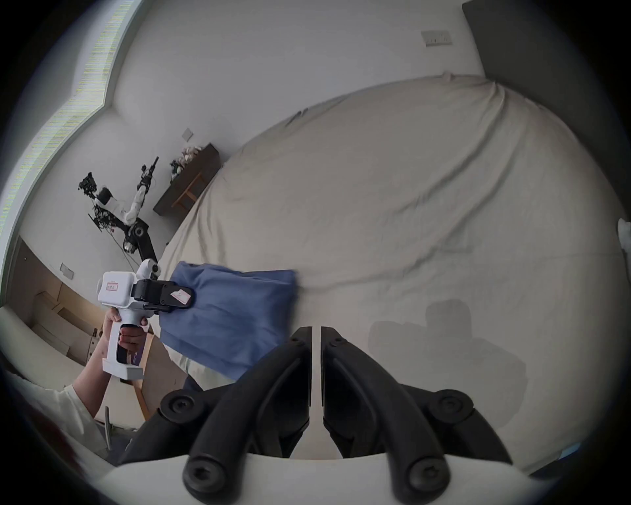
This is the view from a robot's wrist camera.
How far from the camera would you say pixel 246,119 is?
1199mm
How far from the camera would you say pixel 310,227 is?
351mm
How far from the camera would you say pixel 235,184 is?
778mm
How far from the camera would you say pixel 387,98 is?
581mm
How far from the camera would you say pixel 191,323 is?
223mm
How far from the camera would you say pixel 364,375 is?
61mm
